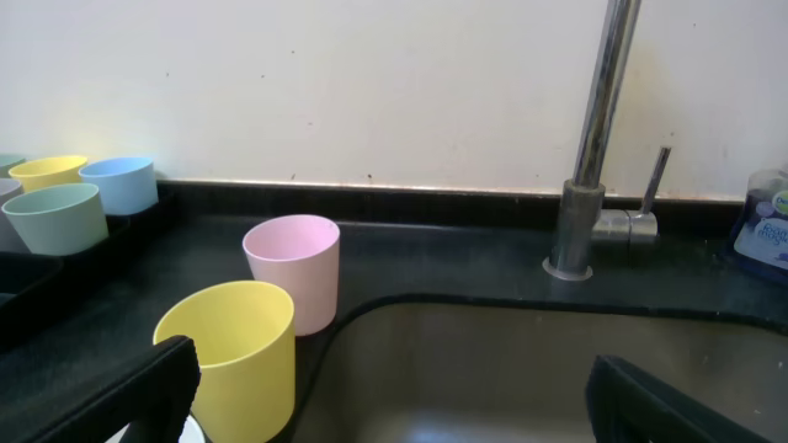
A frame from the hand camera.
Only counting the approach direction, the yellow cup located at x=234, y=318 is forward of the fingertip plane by 13.3 cm.
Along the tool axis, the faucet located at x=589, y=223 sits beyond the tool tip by 26.2 cm.
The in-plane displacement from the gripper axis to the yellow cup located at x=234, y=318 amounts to 10.6 cm left and 10.3 cm down.
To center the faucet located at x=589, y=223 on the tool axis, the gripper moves 17.7 cm right and 9.8 cm down.
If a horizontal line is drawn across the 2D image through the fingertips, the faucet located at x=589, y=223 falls above it.
